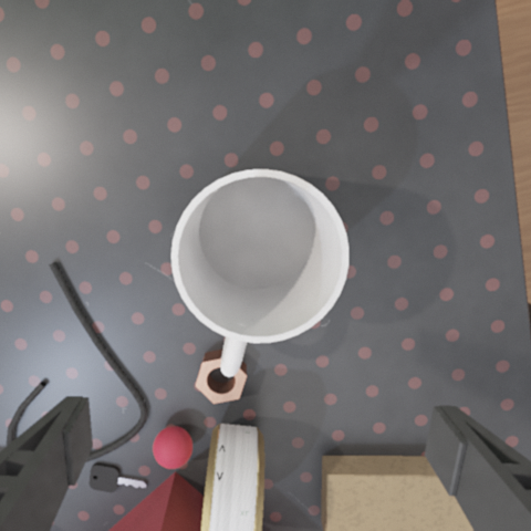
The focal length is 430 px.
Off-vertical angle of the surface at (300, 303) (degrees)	0
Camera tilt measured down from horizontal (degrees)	77
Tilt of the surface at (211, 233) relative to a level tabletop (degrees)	0
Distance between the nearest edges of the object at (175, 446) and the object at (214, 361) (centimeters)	3.4
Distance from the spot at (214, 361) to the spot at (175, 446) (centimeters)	6.8
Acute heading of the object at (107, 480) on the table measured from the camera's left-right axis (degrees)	10
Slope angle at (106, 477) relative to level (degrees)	0
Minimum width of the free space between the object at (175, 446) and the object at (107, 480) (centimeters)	3.5
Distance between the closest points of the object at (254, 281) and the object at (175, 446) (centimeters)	8.2
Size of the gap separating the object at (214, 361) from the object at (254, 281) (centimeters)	1.8
